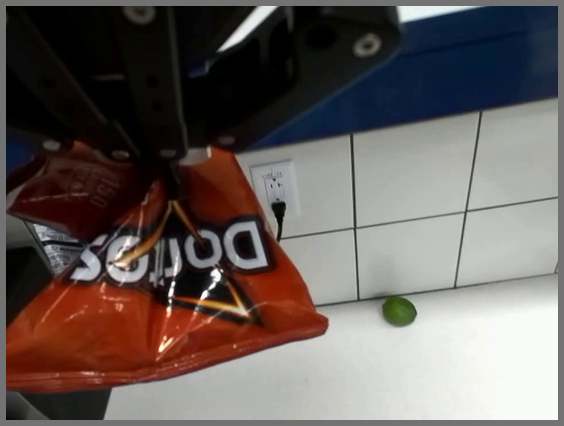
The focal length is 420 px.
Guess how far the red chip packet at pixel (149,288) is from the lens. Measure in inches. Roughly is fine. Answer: 5 inches.
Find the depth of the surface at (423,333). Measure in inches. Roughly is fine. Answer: 33 inches.
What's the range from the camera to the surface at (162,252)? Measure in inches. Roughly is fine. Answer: 6 inches.
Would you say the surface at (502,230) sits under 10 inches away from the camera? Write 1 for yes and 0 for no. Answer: 0
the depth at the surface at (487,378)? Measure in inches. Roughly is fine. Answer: 30 inches.
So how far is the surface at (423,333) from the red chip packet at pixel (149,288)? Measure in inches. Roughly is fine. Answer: 32 inches.
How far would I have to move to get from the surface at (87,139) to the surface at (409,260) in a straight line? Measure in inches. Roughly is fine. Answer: 32 inches.
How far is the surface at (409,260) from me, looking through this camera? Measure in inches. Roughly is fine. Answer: 34 inches.
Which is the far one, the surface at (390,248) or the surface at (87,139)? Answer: The surface at (390,248).
